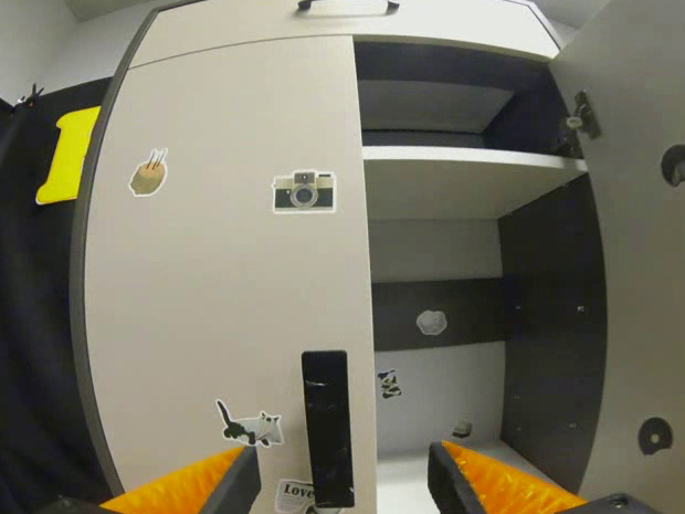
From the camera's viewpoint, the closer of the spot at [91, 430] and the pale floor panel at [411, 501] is the spot at [91, 430].
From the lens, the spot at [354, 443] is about 24.5 centimetres away.
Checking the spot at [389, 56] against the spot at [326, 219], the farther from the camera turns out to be the spot at [389, 56].
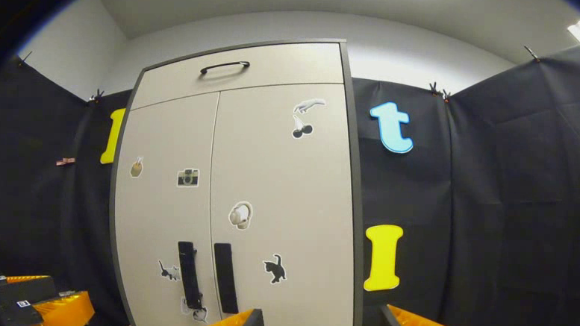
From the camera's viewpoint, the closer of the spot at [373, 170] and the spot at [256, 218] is the spot at [256, 218].
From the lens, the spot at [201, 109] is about 48.2 centimetres away.
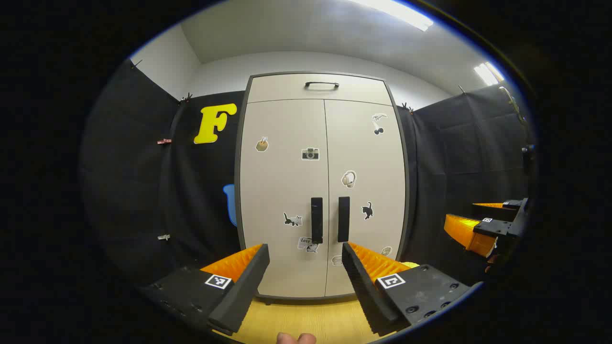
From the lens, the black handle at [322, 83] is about 45.0 centimetres away.
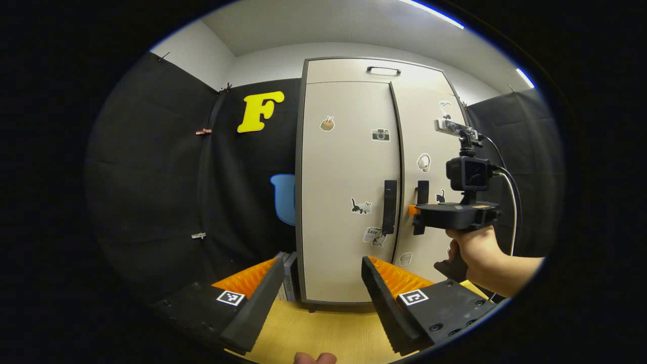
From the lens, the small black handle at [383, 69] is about 37.7 centimetres away.
